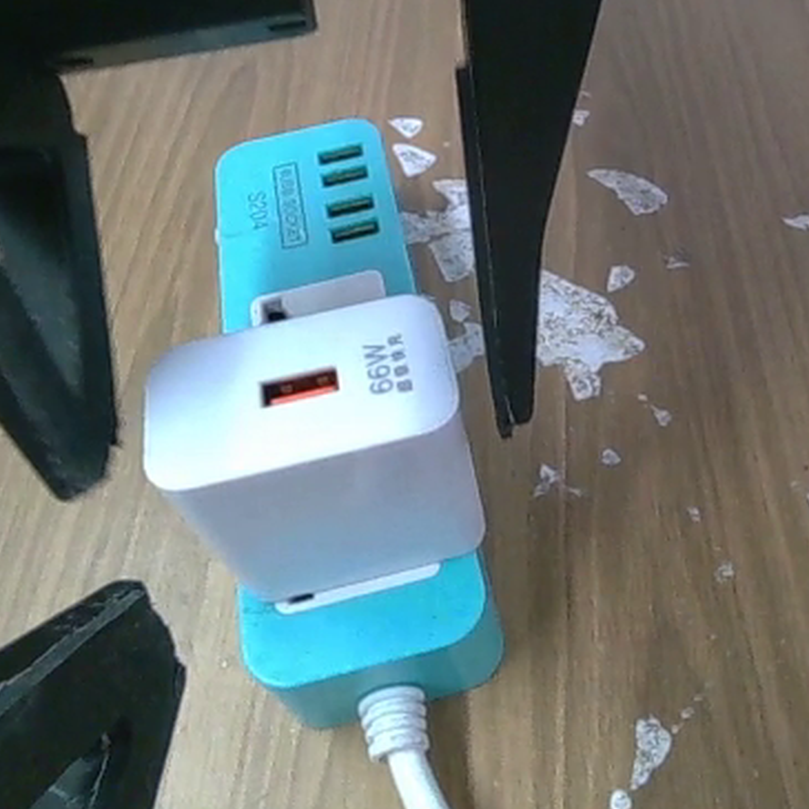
(1) From the camera's view, to which side is the blue cube socket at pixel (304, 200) displaced from the gripper, left or right?
Solution: left
(2) With two side-by-side cameras at this spot, which would have the bigger pixel offset between views: the blue cube socket or the white charger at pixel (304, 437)?
Solution: the white charger
(3) Does the blue cube socket fail to be farther from the camera than the white charger?
Solution: no
